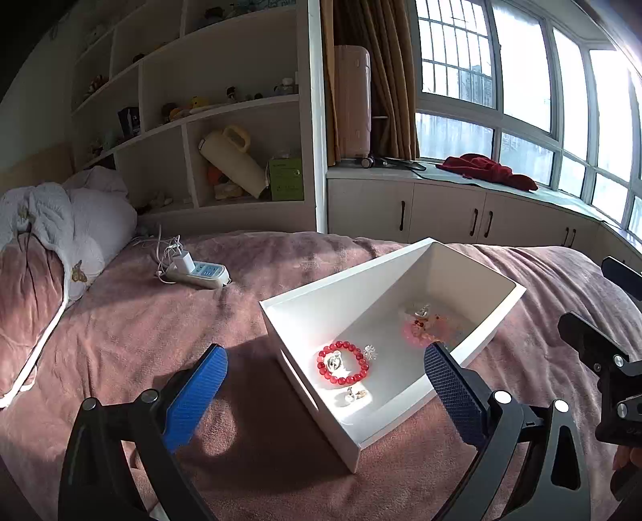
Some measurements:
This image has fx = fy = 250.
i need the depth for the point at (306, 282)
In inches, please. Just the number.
17.5
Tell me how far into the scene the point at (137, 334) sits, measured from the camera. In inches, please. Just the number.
13.5
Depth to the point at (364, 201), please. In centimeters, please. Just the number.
97.2
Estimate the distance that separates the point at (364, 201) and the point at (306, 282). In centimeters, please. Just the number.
64.7
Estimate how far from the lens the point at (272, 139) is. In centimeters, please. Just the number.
62.5
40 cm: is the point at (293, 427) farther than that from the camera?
no
